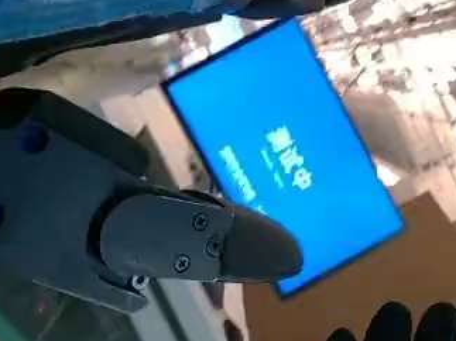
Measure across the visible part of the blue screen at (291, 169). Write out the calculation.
Actual size ≈ 53.8 cm
Opposite edges: (227, 48), (343, 266)
Apparent size = √((343 - 227)² + (266 - 48)²) = 247 px
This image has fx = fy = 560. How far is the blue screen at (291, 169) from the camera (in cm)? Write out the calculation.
Distance = focal length × actual size / apparent size = 560 × 53.8 / 247 = 122.0 cm
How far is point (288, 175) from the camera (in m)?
1.212
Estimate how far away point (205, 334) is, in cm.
98.7
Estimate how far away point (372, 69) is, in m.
6.088
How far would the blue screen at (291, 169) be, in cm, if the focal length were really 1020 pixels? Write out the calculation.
Distance = focal length × actual size / apparent size = 1020 × 53.8 / 247 = 222.2 cm
